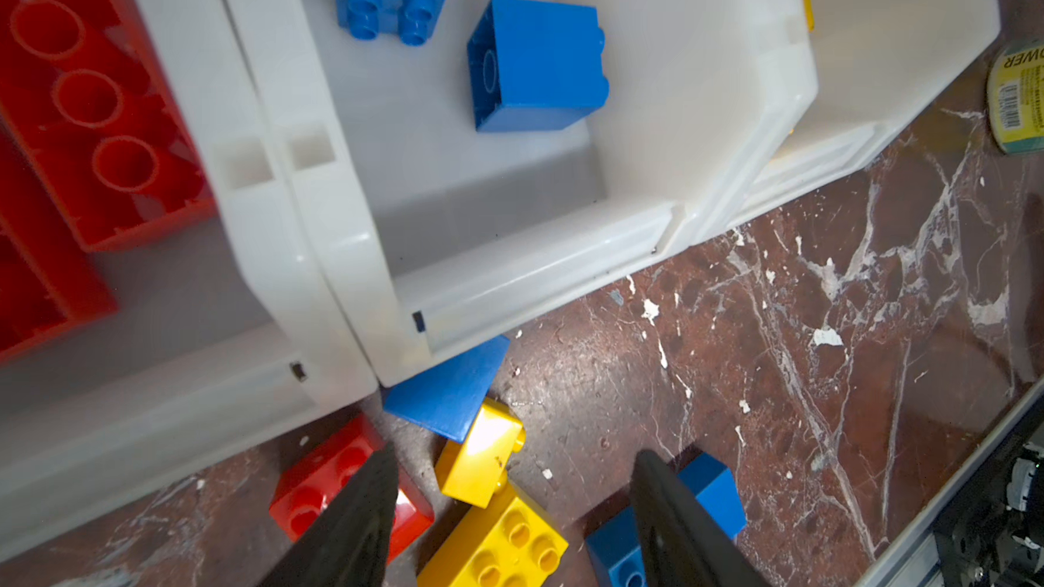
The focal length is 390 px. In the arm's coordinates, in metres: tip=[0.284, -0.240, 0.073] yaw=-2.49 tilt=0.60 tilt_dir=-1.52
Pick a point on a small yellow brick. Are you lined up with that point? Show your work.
Small yellow brick: pixel (471, 475)
Going straight down, the gripper lands at: (461, 404)
Gap right in the picture ≈ 0.003 m
Gap up in the picture ≈ -0.025 m
Picture right, in the arm's axes = (cos(yaw), sin(yaw)) = (cos(-2.49), sin(-2.49)) = (-0.795, -0.606)
Picture up, in the arm's axes = (-sin(yaw), cos(yaw)) = (0.606, -0.795)
Move = gap right * picture right + gap up * picture up = 0.003 * (-0.795, -0.606) + (-0.025) * (0.606, -0.795) = (-0.018, 0.018) m
Target = tip + move = (0.284, -0.240) + (-0.018, 0.018) = (0.266, -0.222) m
Length of the move = sqrt((-0.018)^2 + 0.018^2) = 0.025 m
Lined up (within 0.02 m)? 0.025 >= 0.02, so no
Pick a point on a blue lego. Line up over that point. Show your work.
Blue lego: pixel (537, 83)
Going straight down, the gripper lands at: (461, 404)
Gap right in the picture ≈ 0.019 m
Gap up in the picture ≈ 0.101 m
Picture right, in the arm's axes = (cos(yaw), sin(yaw)) = (cos(-2.49), sin(-2.49)) = (-0.795, -0.606)
Picture up, in the arm's axes = (-sin(yaw), cos(yaw)) = (0.606, -0.795)
Move = gap right * picture right + gap up * picture up = 0.019 * (-0.795, -0.606) + 0.101 * (0.606, -0.795) = (0.046, -0.092) m
Target = tip + move = (0.284, -0.240) + (0.046, -0.092) = (0.330, -0.332) m
Length of the move = sqrt(0.046^2 + (-0.092)^2) = 0.103 m
Lined up to begin with (within 0.02 m)? 0.103 >= 0.02, so no
